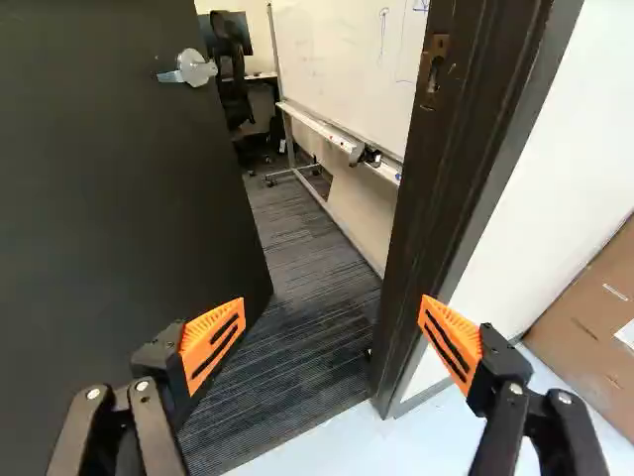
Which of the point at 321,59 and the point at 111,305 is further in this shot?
the point at 321,59

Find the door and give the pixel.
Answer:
(109, 198)

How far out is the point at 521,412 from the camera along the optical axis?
0.092 meters

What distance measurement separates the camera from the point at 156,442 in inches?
3.20

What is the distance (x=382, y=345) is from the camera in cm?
62.4

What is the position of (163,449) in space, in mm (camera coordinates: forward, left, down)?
(79, 56, 70)

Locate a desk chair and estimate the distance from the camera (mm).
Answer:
(233, 74), 2007 mm

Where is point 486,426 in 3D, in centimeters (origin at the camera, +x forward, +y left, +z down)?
(8.7, -6.1, 6.8)

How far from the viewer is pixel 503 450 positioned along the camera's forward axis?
7.9cm

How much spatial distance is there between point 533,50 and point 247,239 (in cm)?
94.6

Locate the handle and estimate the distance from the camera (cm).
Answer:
[194, 69], 57.2 cm

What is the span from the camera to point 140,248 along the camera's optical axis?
61.5 cm

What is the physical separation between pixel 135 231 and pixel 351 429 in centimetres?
92.4

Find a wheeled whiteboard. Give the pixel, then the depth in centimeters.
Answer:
(347, 59), 95.1 centimeters

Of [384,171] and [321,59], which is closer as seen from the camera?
[384,171]

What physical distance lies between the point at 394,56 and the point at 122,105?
746 mm

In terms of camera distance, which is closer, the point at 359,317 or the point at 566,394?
the point at 566,394

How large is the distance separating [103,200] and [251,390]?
820mm

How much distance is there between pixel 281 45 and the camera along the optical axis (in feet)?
5.096

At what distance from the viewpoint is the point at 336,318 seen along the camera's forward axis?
1.165m

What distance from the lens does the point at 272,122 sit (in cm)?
303.1
